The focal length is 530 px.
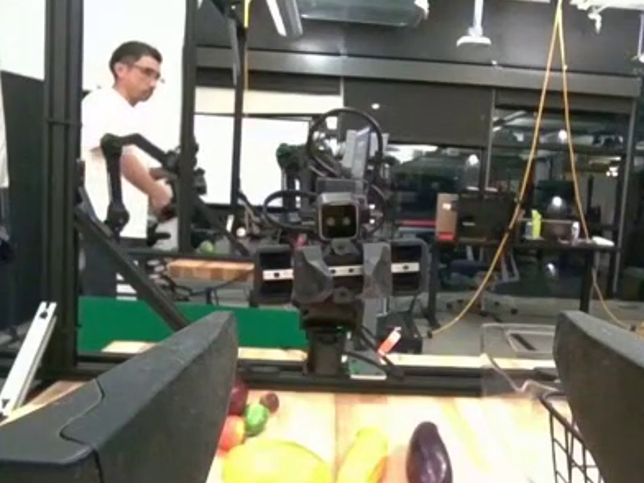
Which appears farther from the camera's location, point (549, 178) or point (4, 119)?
point (549, 178)

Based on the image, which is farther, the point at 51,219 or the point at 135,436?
the point at 51,219

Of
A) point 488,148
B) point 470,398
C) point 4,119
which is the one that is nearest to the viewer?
point 470,398

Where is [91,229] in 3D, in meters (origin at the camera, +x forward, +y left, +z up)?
(0.725, 0.304, 0.016)

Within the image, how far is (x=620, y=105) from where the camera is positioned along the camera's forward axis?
181.06 inches

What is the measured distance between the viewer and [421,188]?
4.564 metres

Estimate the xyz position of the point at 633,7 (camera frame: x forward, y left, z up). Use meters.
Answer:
(4.398, -2.689, 2.020)

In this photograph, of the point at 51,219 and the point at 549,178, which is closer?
the point at 51,219

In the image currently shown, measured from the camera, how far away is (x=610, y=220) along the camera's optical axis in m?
4.673

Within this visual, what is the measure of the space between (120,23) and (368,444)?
4022 mm

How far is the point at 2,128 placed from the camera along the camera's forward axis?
362.0 cm

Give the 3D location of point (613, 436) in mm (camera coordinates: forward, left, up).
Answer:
(86, -50, -33)

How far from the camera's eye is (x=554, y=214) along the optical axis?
15.039ft

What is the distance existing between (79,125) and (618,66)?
5016 mm

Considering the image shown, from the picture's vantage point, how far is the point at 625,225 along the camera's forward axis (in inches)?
186.99

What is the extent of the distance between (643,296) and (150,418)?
18.955 ft

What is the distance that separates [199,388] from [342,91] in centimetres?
472.4

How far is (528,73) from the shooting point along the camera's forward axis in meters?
4.540

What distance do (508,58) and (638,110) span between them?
1.325 meters

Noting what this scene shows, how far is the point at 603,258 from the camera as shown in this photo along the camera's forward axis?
4820mm

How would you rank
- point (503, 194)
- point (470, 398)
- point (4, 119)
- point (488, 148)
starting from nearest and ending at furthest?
point (470, 398) → point (4, 119) → point (503, 194) → point (488, 148)

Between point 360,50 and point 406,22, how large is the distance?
45.0 cm

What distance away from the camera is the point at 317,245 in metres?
0.569
